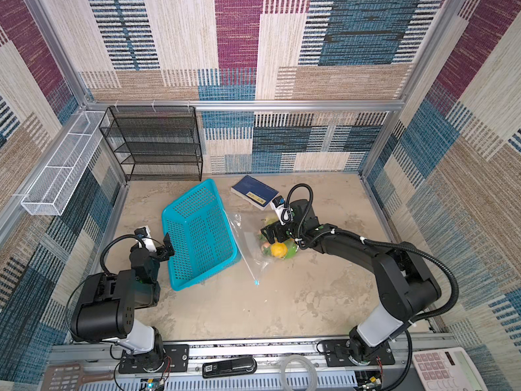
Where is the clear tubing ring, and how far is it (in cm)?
(284, 383), 71.0 cm
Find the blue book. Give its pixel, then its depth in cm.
(254, 191), 114.5 cm
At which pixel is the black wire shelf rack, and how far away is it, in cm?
(149, 143), 111.8 cm
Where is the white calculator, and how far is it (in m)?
(447, 369), 0.708 m
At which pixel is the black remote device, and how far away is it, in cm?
(247, 364), 68.5 cm
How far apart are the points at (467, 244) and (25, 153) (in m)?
1.264
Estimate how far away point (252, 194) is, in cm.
113.3
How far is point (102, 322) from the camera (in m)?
0.447
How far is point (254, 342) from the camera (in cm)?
78.9
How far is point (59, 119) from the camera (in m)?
0.825
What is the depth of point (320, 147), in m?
1.157
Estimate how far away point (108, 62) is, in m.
0.839
